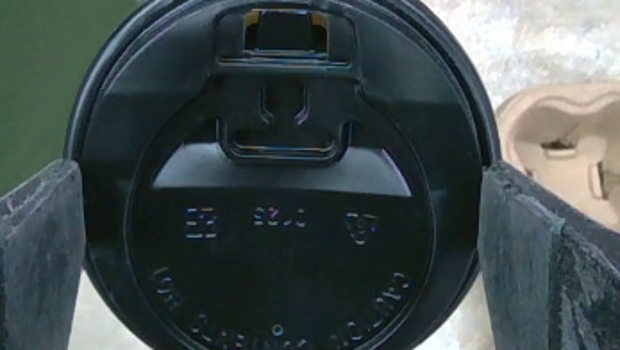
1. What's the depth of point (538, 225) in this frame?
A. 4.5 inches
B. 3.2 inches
A. 4.5 inches
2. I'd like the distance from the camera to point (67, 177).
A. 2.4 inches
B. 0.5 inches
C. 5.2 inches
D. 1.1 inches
C. 5.2 inches
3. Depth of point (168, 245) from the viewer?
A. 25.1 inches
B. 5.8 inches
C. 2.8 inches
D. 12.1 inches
B. 5.8 inches
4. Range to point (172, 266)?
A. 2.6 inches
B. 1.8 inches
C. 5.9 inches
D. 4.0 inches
C. 5.9 inches
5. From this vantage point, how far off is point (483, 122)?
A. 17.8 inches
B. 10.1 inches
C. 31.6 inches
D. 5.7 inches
D. 5.7 inches
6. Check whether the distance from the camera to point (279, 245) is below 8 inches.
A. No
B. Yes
B. Yes
